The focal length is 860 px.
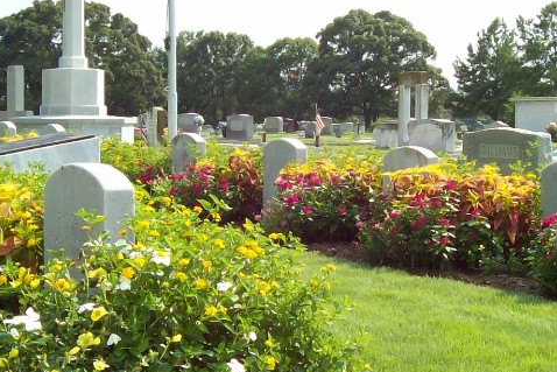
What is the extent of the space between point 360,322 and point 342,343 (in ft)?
5.20

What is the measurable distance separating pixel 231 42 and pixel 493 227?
56.1 metres

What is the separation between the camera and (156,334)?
3.85 metres

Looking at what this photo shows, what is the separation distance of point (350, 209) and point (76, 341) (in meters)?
5.78

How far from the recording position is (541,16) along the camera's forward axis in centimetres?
5892

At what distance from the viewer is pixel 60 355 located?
369cm

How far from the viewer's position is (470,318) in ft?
19.4

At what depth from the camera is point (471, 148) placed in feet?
36.2

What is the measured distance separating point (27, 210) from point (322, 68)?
52.9 meters

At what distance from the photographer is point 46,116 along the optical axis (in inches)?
730

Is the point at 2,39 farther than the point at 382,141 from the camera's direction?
Yes

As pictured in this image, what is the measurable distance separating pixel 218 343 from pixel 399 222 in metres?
4.33

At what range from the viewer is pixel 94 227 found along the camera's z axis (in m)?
4.32

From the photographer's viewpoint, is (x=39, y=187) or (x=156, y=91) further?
(x=156, y=91)

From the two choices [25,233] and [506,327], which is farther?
[506,327]

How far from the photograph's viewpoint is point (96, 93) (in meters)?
18.9

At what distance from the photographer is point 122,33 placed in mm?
52981

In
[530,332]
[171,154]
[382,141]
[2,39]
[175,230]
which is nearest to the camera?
[175,230]

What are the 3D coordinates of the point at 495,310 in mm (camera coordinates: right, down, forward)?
(1529, 872, 6182)

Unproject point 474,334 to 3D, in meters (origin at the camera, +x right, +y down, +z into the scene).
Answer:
(1.22, 0.91, 5.47)

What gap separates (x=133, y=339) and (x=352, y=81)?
53.7 metres

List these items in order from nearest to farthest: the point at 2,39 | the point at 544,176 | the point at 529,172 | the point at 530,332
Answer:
the point at 530,332 → the point at 544,176 → the point at 529,172 → the point at 2,39

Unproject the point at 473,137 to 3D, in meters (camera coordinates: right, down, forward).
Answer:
(2.46, -0.62, 10.91)
